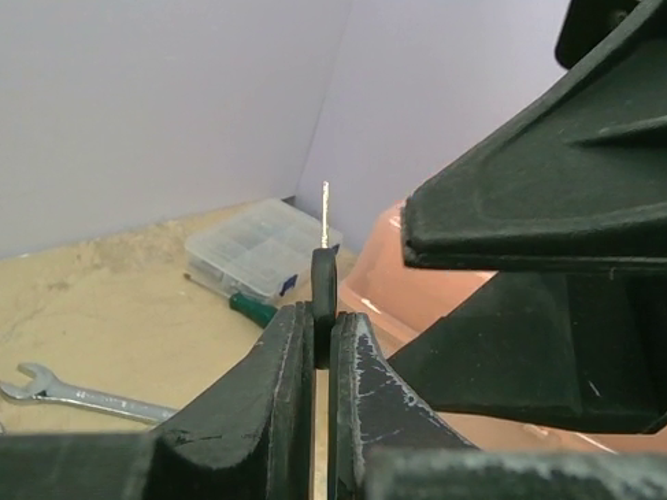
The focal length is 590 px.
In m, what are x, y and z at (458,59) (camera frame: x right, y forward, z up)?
(0.172, 0.790, 0.261)

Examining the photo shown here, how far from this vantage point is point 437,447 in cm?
7.0

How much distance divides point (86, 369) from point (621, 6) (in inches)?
21.70

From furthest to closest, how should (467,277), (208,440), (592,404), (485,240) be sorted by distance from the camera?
(467,277)
(592,404)
(485,240)
(208,440)

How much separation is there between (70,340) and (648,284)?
1.883 ft

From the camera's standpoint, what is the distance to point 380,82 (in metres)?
0.884

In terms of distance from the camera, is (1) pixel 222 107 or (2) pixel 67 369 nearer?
(2) pixel 67 369

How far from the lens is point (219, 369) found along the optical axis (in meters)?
0.637

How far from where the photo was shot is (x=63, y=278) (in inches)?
26.93

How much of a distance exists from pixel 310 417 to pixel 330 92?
0.887m

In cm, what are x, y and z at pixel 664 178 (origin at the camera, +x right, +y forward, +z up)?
(6.1, 10.4, 1.3)

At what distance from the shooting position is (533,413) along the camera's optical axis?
162mm

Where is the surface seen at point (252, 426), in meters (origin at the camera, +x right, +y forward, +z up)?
(-0.010, 0.077, -0.023)

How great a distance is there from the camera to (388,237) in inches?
22.96

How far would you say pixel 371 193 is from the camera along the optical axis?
3.099ft

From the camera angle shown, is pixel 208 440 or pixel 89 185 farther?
pixel 89 185

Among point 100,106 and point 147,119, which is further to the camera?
point 147,119

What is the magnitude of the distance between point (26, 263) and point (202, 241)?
20.0 centimetres

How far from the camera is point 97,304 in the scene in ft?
2.185

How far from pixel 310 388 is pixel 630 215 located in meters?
0.065

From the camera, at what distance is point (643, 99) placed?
115 mm

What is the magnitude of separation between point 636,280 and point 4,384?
539 mm

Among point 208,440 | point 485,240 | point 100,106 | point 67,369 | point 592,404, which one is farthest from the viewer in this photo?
point 100,106
